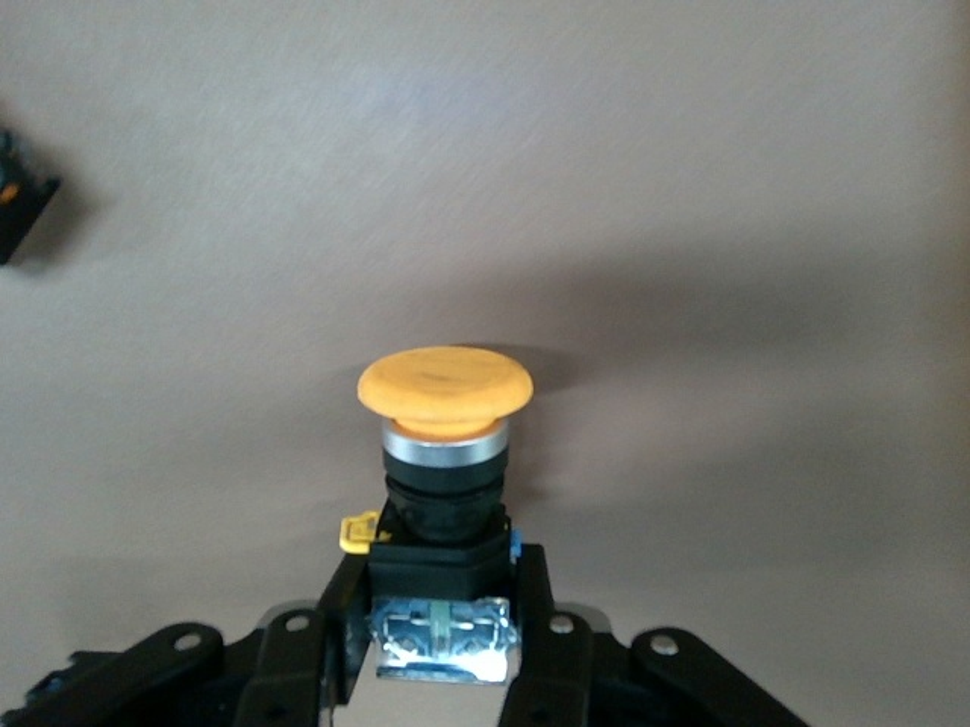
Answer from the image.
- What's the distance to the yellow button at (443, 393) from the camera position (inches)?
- about 4.6 in
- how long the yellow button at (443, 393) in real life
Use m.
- about 0.036 m
